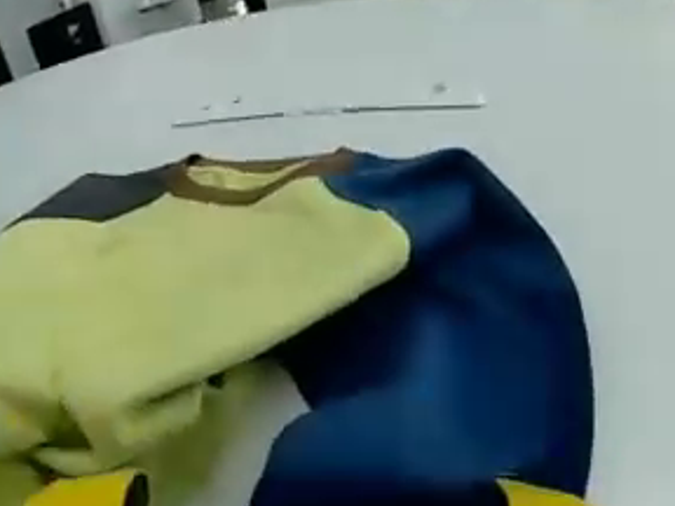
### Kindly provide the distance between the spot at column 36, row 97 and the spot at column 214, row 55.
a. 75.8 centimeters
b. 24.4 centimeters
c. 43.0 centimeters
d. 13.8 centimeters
c. 43.0 centimeters

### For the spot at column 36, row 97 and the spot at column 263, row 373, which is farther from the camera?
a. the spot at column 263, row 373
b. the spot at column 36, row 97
b. the spot at column 36, row 97

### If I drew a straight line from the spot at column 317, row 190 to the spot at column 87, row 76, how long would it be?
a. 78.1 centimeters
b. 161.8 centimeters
a. 78.1 centimeters

